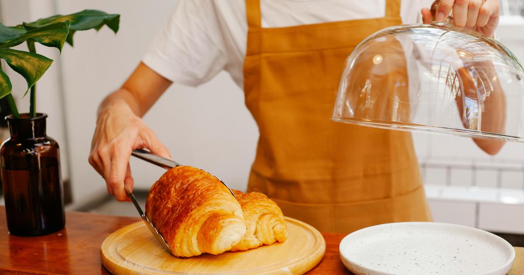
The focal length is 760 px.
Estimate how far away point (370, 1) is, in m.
1.295
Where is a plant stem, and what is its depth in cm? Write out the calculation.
Location: (34, 86)
Endpoints: (31, 39), (33, 117)
Apparent size = sqrt((33 - 31)^2 + (117 - 39)^2) = 78 px
Real size: about 11.0 cm
Distance = focal length * real size / apparent size = 760 * 11.0 / 78 = 107.2 cm
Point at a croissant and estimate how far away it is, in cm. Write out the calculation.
Location: (194, 212)
Endpoints: (153, 185), (238, 241)
Apparent size = sqrt((238 - 153)^2 + (241 - 185)^2) = 102 px
Real size: about 12.8 cm
Distance = focal length * real size / apparent size = 760 * 12.8 / 102 = 95.4 cm
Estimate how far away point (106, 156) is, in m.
1.111
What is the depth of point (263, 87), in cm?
133.6
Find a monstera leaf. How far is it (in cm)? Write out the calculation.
Location: (80, 22)
Endpoints: (22, 24), (118, 20)
Apparent size = sqrt((118 - 22)^2 + (24 - 20)^2) = 96 px
Real size: about 14.6 cm
Distance = focal length * real size / apparent size = 760 * 14.6 / 96 = 115.6 cm
